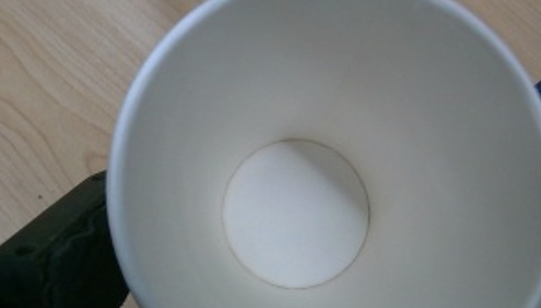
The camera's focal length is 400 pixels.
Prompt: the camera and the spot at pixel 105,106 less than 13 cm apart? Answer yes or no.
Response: No.

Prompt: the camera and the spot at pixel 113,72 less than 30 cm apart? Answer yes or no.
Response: Yes.

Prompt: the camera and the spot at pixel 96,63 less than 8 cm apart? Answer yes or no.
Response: No.

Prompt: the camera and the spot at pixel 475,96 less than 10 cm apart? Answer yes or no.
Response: Yes.

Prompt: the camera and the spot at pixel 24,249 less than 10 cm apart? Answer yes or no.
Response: Yes.

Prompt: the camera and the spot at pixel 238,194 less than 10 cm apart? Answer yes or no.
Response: No.

